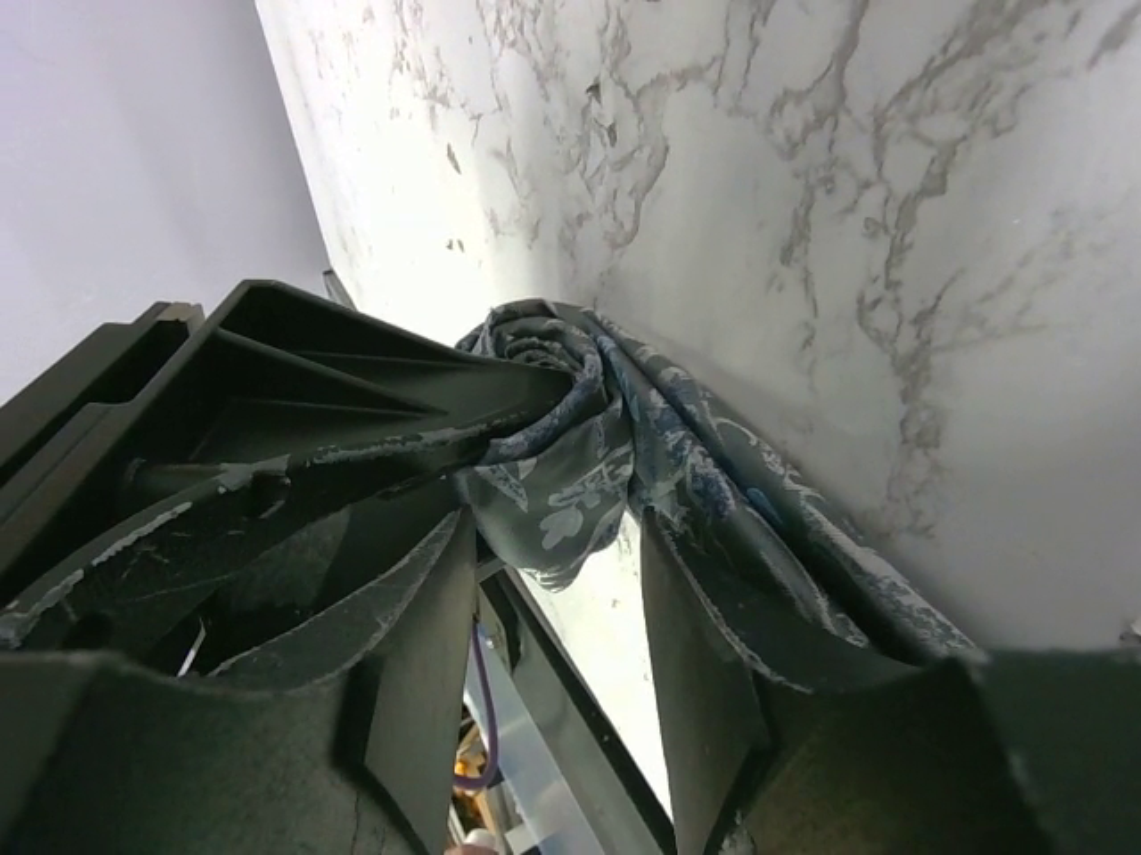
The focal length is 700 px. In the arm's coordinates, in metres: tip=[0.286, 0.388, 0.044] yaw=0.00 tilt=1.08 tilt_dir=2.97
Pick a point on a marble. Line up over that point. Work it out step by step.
Marble: pixel (861, 209)
Where the gripper would land: (649, 488)
Error right in the picture ~ 0.029 m
Error up in the picture ~ 0.075 m
Picture right, in the arm's axes = (cos(yaw), sin(yaw)) = (cos(0.00), sin(0.00)) = (1.000, 0.000)
Picture up, in the arm's axes = (-sin(yaw), cos(yaw)) = (0.000, 1.000)
Move = error right * picture right + error up * picture up = 0.029 * (1.000, 0.000) + 0.075 * (0.000, 1.000) = (0.029, 0.075) m
Target = tip + move = (0.286, 0.388) + (0.029, 0.075) = (0.315, 0.463) m
Distance to move = sqrt(0.029**2 + 0.075**2) = 0.080 m
Already lined up (within 0.02 m)? 0.080 >= 0.02, so no
